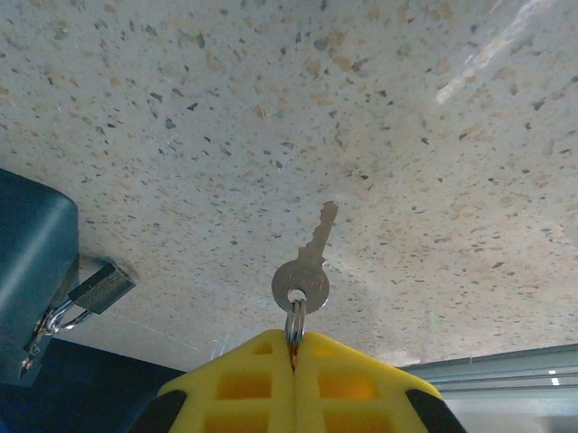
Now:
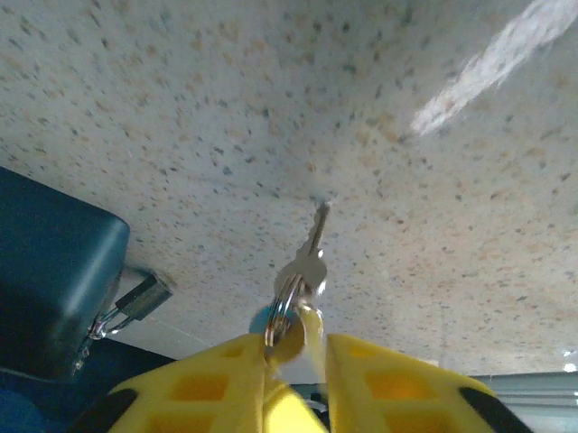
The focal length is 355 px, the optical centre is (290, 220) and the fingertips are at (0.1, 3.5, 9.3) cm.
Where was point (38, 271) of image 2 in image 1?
out of view
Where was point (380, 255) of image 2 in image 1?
[347, 222]
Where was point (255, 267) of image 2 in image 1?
[217, 246]
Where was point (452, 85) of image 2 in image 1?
out of view
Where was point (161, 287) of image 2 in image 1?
[120, 276]
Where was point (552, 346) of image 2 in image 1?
[530, 320]
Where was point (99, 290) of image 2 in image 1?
[44, 276]
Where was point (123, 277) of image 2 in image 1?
[81, 269]
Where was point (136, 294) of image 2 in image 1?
[92, 283]
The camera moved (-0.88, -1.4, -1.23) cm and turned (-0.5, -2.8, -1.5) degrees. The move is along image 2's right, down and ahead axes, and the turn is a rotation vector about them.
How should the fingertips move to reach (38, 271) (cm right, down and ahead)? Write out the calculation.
Match in image 1: out of view, so can't triangulate
Depth by eye ≈ 14.5 cm
Right of the camera = (x − centre x) × depth / focal length = (38 − 290) × 14.5 / 355 = -10.3 cm
Down from the camera = (y − centre y) × depth / focal length = (271 − 220) × 14.5 / 355 = 2.1 cm
Offset = (right, down, depth) − fingertips = (-10.3, 2.1, 14.5) − (0.1, 3.5, 9.3) = (-10.4, -1.4, 5.2) cm
Between the fingers? no
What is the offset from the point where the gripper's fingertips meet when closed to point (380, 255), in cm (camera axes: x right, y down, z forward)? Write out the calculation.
Match in image 1: (347, 222)
Lens distortion: small
With the camera's turn undone = (347, 222) rotated by (0.5, 2.8, 1.5) degrees = (365, 221)
Shift in y = 221 − 255 = -34 px
Pixels from centre = 221 − 220 = 1 px
Depth = (focal length × move down − pixels from centre × move ahead) / shift = (355 × (-1.4) − 1 × (-1.23)) / (-34) = (-497 − (-1.23)) / (-34) = -495.77 / (-34) = 14.6 cm
Right of the camera = (x − centre x) × depth / focal length = (380 − 290) × 14.6 / 355 = 3.7 cm
Down from the camera = (y − centre y) × depth / focal length = (255 − 220) × 14.6 / 355 = 1.4 cm
Offset = (right, down, depth) − fingertips = (3.7, 1.4, 14.6) − (0.1, 3.5, 9.3) = (3.6, -2.1, 5.3) cm
Between the fingers? no
